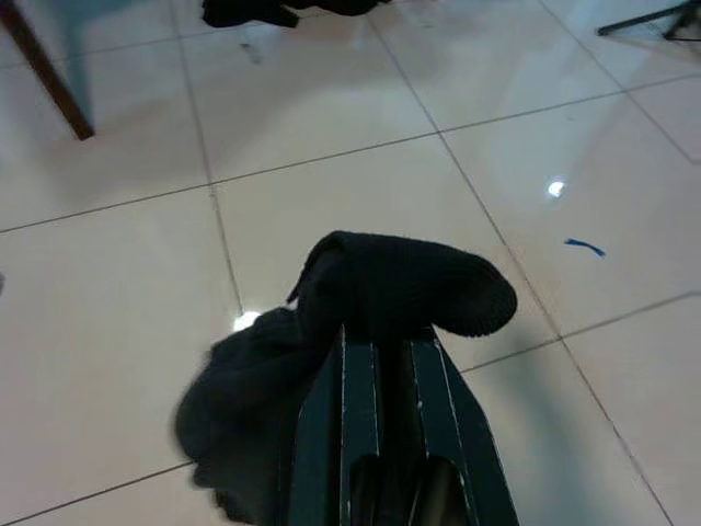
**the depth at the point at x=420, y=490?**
About 7.1 cm.

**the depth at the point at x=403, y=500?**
About 7.3 cm.

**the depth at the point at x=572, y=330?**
About 86.8 cm.

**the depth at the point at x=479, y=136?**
About 110.8 cm.

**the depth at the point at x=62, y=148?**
About 106.0 cm.

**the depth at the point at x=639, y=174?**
About 105.7 cm.

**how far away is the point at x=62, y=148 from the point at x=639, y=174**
Around 136.4 cm, point to point.

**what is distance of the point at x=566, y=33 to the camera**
133.2 cm, roughly.

